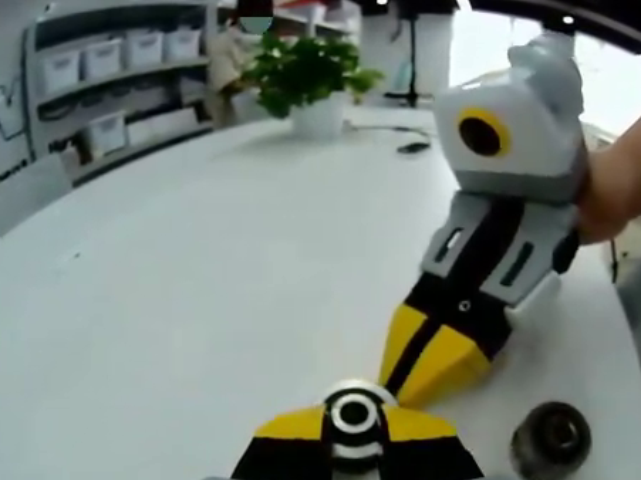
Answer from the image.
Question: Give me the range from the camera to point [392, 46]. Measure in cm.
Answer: 387.2 cm

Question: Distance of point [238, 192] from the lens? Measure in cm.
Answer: 43.4 cm

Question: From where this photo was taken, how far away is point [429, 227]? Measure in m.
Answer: 0.300 m

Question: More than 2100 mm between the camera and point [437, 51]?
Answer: Yes

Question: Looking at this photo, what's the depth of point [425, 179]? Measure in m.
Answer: 0.438 m

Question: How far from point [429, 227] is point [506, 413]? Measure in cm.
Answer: 21.1 cm

